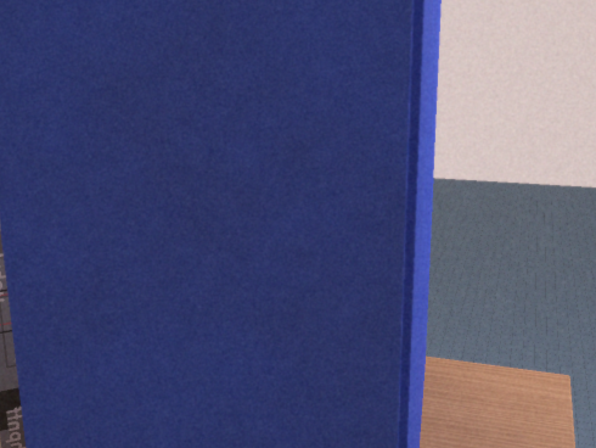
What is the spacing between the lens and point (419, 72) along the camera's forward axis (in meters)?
0.261

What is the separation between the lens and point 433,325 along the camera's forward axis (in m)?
2.798

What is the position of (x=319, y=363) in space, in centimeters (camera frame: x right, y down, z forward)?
(0.8, 5.4, 29.1)

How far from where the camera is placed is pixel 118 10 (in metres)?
0.267

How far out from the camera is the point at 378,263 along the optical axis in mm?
275

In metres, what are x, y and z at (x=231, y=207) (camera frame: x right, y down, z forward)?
(-0.025, -0.006, 0.280)

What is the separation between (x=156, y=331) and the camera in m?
0.301

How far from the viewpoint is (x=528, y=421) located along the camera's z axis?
677mm

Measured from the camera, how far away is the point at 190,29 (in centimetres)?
26.4

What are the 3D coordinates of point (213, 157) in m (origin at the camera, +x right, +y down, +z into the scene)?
(-0.031, -0.024, 0.276)

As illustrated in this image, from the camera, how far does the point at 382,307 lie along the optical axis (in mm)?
279

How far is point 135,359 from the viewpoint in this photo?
1.005 ft
